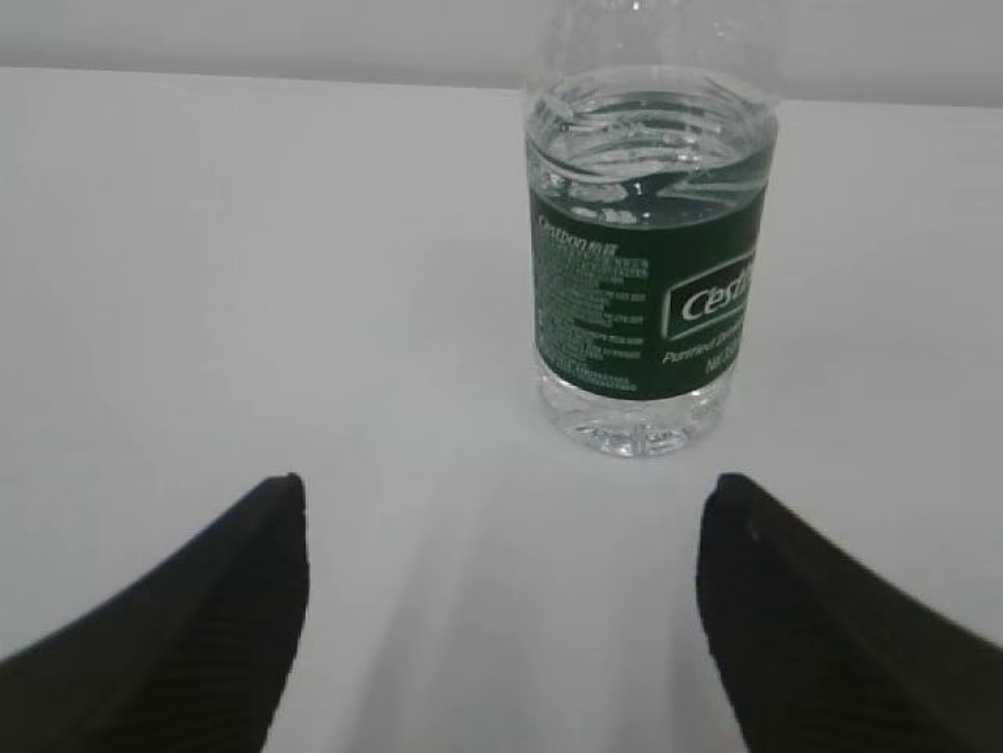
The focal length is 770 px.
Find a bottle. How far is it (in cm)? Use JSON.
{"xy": [652, 102], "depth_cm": 16.2}
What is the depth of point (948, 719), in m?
0.06
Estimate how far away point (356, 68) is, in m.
0.47
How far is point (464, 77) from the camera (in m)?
0.46
